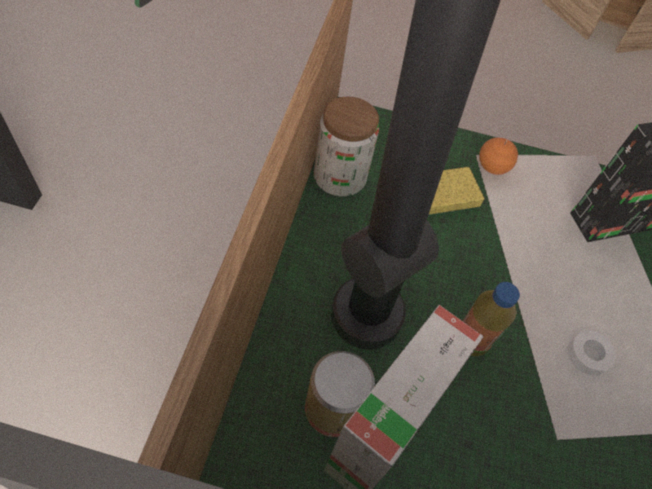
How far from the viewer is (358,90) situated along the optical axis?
2.006 m

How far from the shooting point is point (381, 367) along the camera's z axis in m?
0.800

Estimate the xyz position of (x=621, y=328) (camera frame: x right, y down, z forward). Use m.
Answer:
(0.440, 0.126, 0.869)

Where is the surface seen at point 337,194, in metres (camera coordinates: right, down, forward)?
(0.018, -0.081, 0.943)

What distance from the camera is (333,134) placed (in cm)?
84.4

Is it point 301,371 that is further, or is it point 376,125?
point 376,125

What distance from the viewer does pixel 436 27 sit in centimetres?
41.7

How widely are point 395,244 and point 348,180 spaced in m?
0.306

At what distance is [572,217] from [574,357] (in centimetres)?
26.2

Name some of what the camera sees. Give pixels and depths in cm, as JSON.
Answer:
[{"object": "jar", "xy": [345, 145], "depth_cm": 84.8}, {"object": "bottle", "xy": [492, 314], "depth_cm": 73.5}, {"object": "can", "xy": [337, 391], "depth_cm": 66.2}, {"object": "box", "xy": [401, 401], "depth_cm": 57.5}]

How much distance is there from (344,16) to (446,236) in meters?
0.372

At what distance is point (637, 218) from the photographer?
36.22 inches

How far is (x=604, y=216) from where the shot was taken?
900mm

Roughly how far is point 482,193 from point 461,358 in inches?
17.65

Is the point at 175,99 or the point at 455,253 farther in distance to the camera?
the point at 175,99

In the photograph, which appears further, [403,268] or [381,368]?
[381,368]

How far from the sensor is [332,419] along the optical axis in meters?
0.678

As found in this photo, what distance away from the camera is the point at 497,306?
72.7 cm
